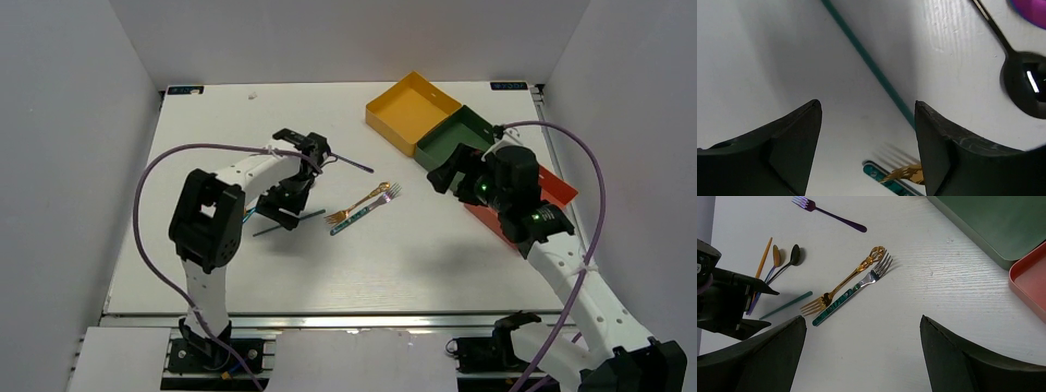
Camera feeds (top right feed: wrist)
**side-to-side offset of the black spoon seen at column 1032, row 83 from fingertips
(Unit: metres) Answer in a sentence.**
The left/right displacement of the black spoon seen at column 1032, row 83 relative to the tool tip is 0.117 m right.

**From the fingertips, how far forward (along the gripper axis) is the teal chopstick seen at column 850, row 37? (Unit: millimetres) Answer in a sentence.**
The teal chopstick seen at column 850, row 37 lies ahead of the gripper tips, along the gripper axis, by 47 mm.

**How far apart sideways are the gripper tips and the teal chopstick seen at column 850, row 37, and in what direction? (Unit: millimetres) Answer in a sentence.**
Measured left/right from the fingertips, the teal chopstick seen at column 850, row 37 sits 13 mm left.

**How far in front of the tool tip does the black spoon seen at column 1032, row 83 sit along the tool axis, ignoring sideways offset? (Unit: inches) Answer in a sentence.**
Along where the gripper points, the separation between its tips and the black spoon seen at column 1032, row 83 is 0.7 in.

